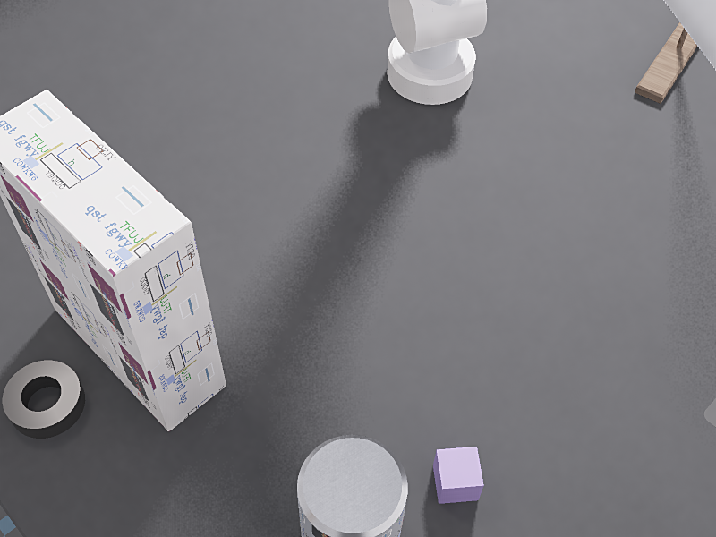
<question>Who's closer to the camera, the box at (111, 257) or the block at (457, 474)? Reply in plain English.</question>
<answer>That's the box.</answer>
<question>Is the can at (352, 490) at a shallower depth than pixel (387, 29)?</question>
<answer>Yes.</answer>
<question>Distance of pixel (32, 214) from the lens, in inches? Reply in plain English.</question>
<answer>That's 24.7 in.</answer>
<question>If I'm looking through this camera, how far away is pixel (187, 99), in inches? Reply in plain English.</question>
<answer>37.7 in or so.</answer>
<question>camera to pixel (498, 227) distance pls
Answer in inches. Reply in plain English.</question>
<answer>I'd estimate 34.3 in.</answer>
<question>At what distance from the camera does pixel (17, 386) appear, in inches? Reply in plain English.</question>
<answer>It's about 29.4 in away.</answer>
